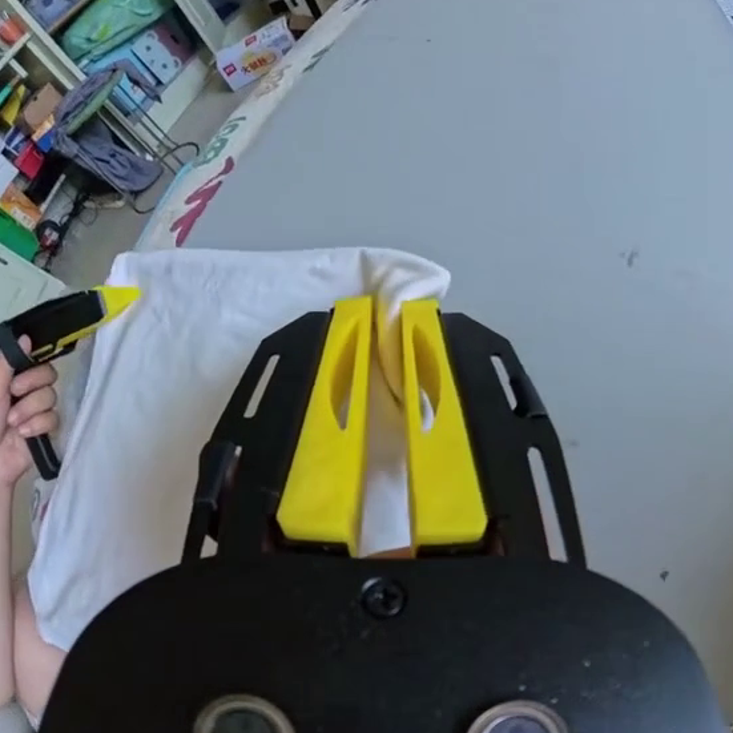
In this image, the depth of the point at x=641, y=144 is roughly 0.239 m.
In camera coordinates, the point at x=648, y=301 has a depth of 0.208 m.
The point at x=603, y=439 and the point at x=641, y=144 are 0.260 m apart.
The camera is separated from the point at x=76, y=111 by 1.200 m.
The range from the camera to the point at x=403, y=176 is 0.324 m.
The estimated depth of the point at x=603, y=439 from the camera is 0.197 m.
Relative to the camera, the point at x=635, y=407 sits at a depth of 0.196 m.
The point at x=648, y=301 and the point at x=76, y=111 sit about 2.162 m from each other.
